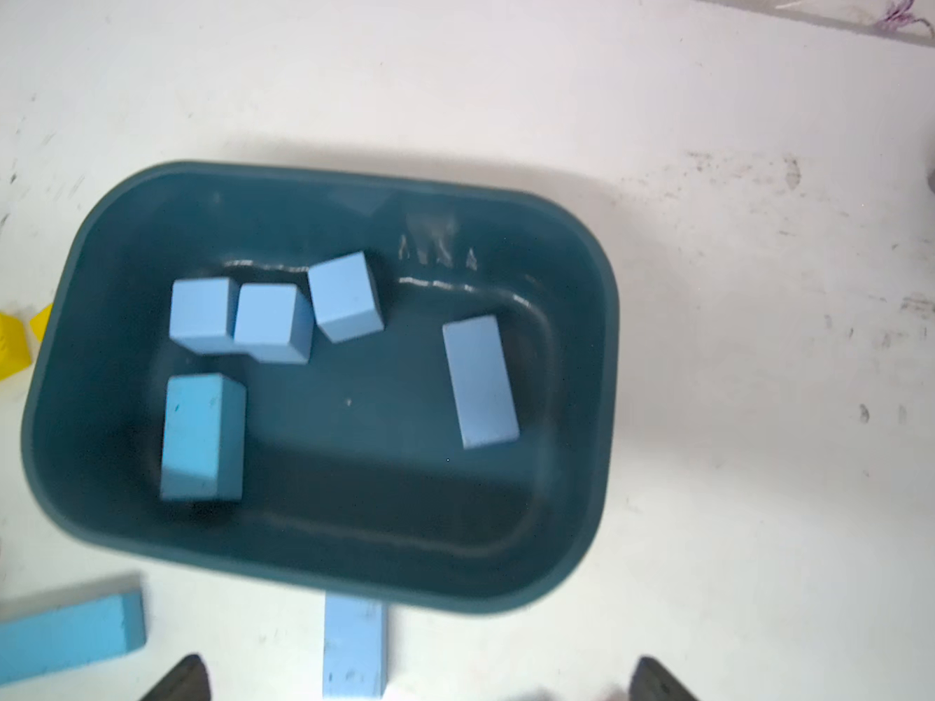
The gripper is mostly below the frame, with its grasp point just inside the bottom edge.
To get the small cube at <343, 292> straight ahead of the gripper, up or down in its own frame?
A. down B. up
B. up
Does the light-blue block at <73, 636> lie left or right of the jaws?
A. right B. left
B. left
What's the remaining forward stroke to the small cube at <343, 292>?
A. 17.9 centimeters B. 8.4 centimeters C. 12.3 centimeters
A. 17.9 centimeters
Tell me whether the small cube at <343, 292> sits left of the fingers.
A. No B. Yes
B. Yes
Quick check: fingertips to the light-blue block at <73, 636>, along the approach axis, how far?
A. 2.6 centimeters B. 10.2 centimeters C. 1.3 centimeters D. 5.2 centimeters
B. 10.2 centimeters
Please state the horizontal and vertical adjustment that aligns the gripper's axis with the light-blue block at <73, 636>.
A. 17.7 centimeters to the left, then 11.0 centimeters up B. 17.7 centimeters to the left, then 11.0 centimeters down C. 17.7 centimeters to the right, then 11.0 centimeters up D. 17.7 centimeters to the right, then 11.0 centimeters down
B. 17.7 centimeters to the left, then 11.0 centimeters down
